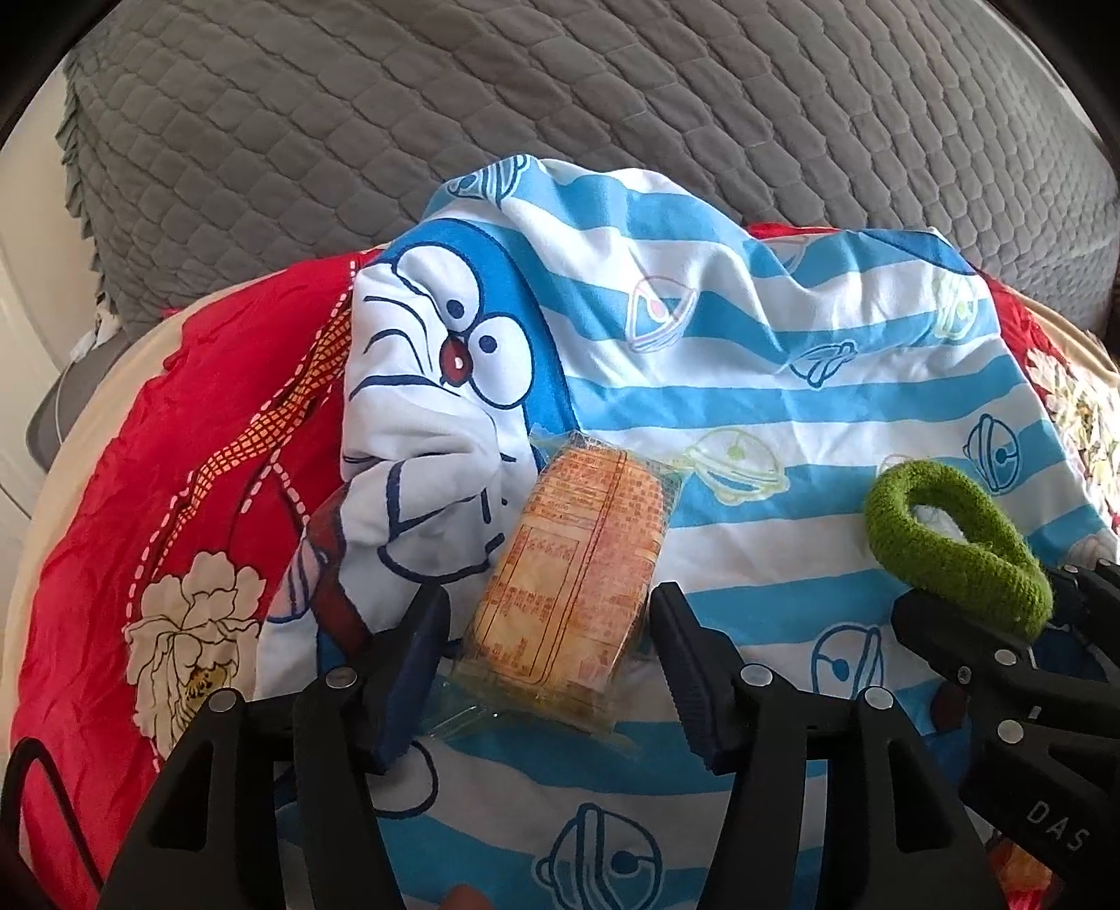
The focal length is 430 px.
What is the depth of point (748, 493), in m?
0.145
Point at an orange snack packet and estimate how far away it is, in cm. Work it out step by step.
Position in the image: (575, 582)
Edges: (500, 558), (645, 604)
Apparent span = sqrt((645 - 500)**2 + (604 - 558)**2) = 152 px
True span ~ 3.8 cm
Distance = focal length * true span / apparent span = 430 * 3.8 / 152 = 10.8 cm
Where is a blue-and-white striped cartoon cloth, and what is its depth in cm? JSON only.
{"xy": [701, 393], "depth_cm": 17.3}
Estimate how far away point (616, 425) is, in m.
0.170
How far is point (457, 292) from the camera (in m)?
0.135
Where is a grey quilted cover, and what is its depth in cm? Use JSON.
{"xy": [561, 120], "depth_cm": 28.1}
